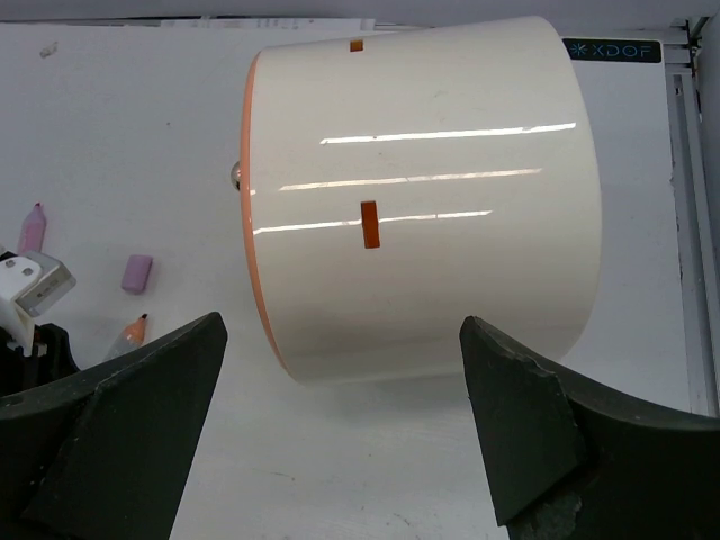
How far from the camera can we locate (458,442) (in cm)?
39.0

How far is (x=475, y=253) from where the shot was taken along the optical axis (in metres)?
0.21

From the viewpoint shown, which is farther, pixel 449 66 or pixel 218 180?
pixel 218 180

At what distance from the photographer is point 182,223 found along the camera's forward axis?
508 mm

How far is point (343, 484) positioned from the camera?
38.9 centimetres

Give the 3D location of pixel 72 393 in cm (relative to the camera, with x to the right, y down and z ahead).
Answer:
(-5.3, 2.2, 8.1)

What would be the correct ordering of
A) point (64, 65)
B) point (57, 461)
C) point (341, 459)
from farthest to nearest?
point (64, 65), point (341, 459), point (57, 461)

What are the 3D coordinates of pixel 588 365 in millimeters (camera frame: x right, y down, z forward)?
(208, 80, 399)

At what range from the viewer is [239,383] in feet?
1.42

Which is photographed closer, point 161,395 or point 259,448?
point 161,395

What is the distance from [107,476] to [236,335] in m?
0.38

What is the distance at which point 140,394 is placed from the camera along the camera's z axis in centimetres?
9.4

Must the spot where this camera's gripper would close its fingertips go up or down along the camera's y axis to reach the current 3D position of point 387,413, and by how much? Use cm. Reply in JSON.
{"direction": "down", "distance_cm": 10.9}

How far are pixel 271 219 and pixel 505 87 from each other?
5.12 inches

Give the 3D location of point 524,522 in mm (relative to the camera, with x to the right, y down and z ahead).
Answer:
(36, 53, 95)

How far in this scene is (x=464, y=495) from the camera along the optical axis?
374 millimetres

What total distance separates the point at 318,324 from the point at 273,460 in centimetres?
23.9

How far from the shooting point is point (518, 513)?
98 mm

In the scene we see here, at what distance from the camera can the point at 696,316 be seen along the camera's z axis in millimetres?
414

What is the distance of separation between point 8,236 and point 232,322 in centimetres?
32.3

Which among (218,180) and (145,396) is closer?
(145,396)

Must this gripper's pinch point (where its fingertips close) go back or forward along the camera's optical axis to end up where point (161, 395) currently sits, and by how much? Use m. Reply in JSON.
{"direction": "back", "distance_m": 0.046}

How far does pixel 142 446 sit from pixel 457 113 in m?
0.19

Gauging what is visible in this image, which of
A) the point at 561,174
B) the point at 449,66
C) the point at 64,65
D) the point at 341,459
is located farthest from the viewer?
the point at 64,65

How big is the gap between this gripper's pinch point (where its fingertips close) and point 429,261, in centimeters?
7.4

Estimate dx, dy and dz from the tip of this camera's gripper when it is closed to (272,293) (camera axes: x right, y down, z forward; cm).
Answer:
(-3.6, -0.9, 6.6)

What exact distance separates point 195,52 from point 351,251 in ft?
1.79
